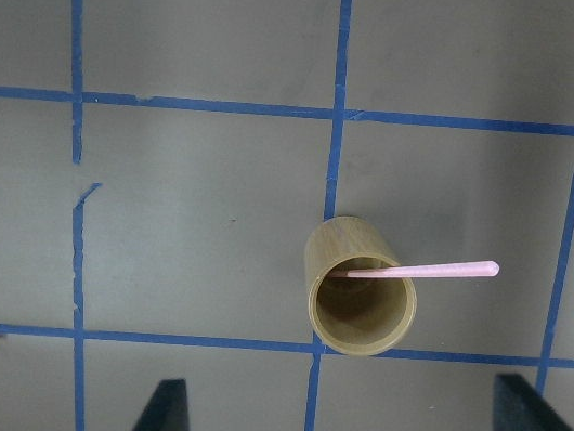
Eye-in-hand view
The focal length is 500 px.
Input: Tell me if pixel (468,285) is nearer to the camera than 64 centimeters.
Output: yes
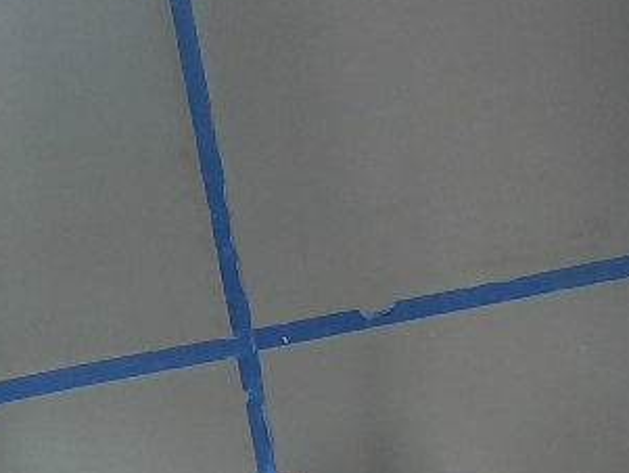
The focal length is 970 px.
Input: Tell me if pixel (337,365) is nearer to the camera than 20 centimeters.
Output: no
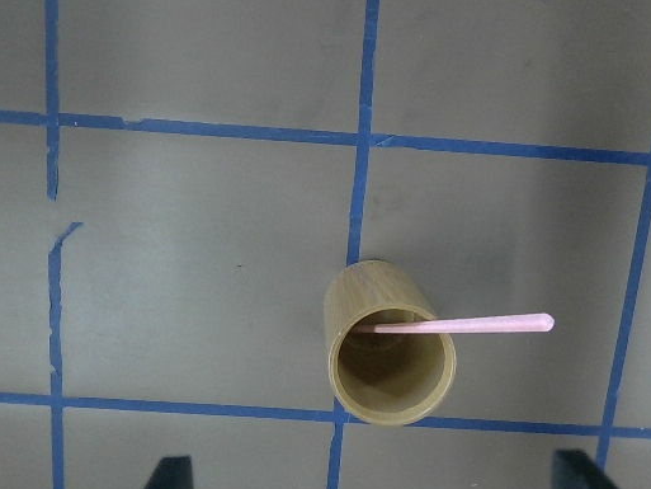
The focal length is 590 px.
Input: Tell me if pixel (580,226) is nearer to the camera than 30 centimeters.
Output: no
